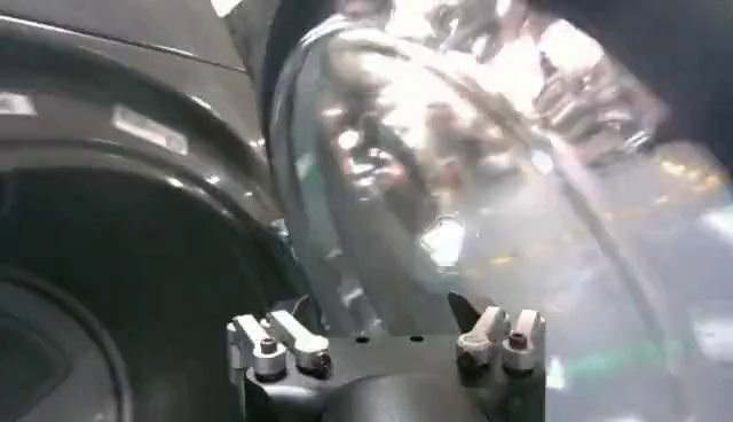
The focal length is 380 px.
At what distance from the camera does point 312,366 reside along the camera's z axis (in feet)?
0.438
